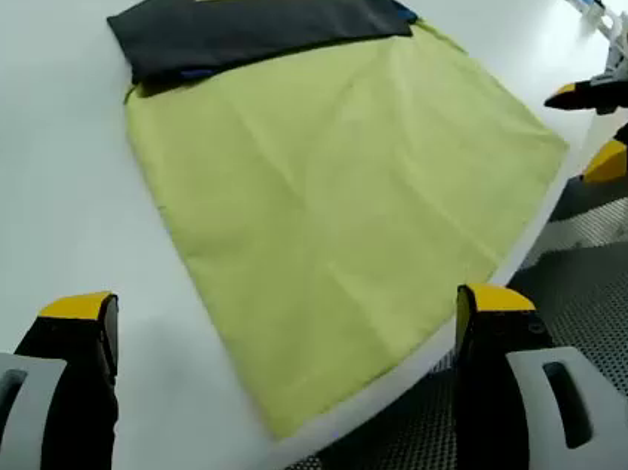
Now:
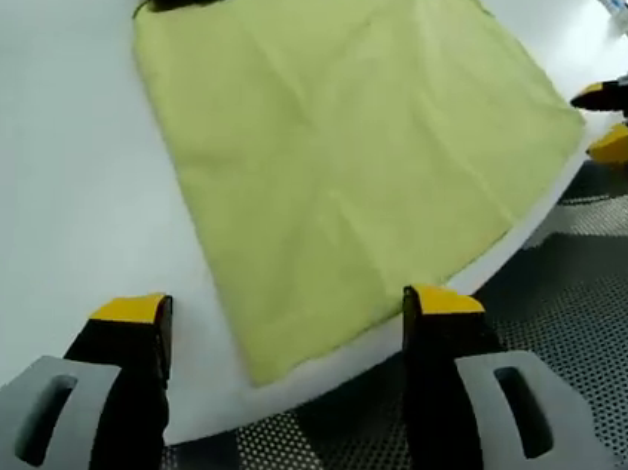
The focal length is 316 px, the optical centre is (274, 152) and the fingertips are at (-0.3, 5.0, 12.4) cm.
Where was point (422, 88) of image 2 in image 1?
[400, 142]
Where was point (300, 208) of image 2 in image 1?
[298, 281]
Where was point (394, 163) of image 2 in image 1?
[378, 225]
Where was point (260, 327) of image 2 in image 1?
[275, 389]
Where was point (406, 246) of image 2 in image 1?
[397, 303]
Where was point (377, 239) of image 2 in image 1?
[371, 300]
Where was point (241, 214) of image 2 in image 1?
[245, 294]
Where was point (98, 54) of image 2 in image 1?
[95, 141]
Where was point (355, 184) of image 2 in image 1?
[345, 251]
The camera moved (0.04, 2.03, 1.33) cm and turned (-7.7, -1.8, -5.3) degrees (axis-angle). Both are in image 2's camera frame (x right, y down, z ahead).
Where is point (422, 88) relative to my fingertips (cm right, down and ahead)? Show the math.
Match in image 1: (400, 142)
Lens distortion: too large to triangulate
Depth ~ 19.0 cm
Right of the camera ~ 9.8 cm
Down from the camera ~ -4.3 cm
From the fingertips = (right, down, depth) - fingertips = (9.8, -4.3, 19.0) - (-0.3, 5.0, 12.4) = (10.1, -9.3, 6.6) cm
Between the fingers? no
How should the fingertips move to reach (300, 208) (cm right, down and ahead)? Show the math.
Match in image 1: (298, 281)
Lens distortion: too large to triangulate
Depth ~ 14.3 cm
Right of the camera = (x - centre x) * depth / focal length = (300 - 274) * 14.3 / 316 = 1.2 cm
Down from the camera = (y - centre y) * depth / focal length = (208 - 152) * 14.3 / 316 = 2.5 cm
From the fingertips = (right, down, depth) - fingertips = (1.2, 2.5, 14.3) - (-0.3, 5.0, 12.4) = (1.5, -2.5, 1.9) cm
Between the fingers? no
